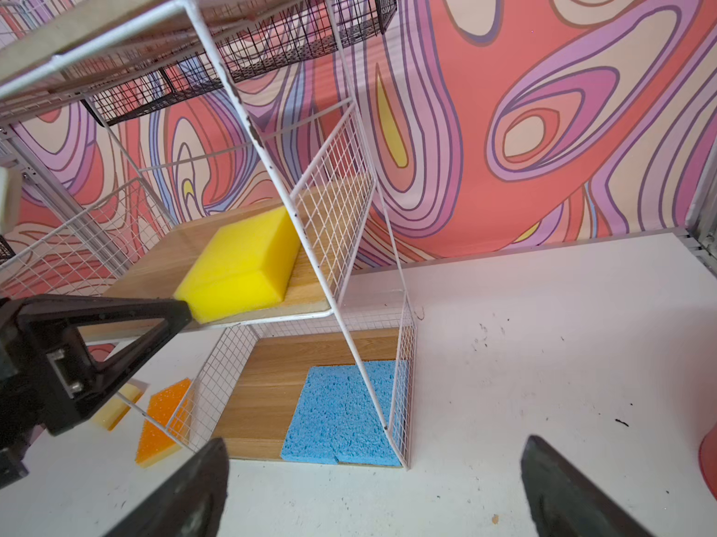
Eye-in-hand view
### After giving the photo a quarter turn to the right, is the gripper below or above the yellow sponge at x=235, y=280?
Below.

### If you faced the camera, which of your ears, right or left, would be nearer to the yellow sponge?
Right.

